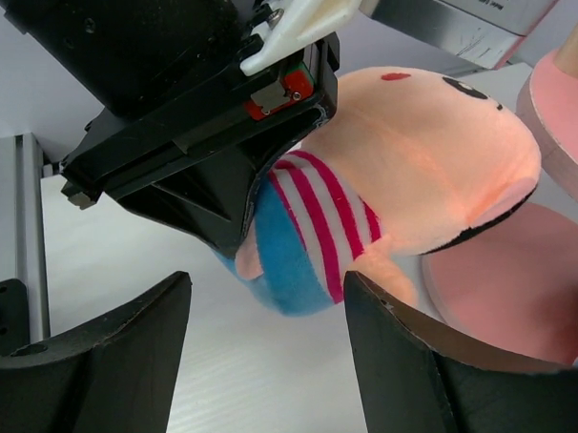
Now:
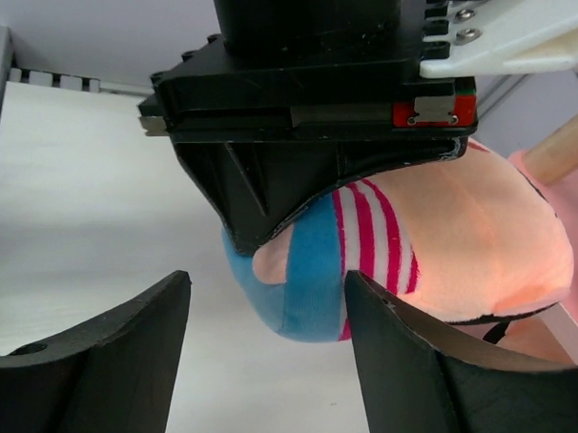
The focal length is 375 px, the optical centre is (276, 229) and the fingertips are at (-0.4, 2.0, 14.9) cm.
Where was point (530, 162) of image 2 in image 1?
[567, 58]
